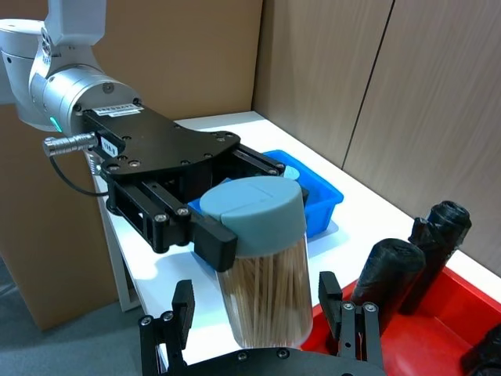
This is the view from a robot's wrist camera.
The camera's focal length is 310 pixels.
Prompt: Width of the matt grey-blue lid please.
a: 5.6 cm
b: 3.9 cm
c: 1.9 cm
d: 2.7 cm
Response: b

Prompt: If you stretched a string from the swab tub at column 265, row 290 straight to the matt grey-blue lid at column 254, row 212, how long would it be?
a: 7.6 cm
b: 1.1 cm
c: 2.0 cm
d: 3.9 cm
Response: d

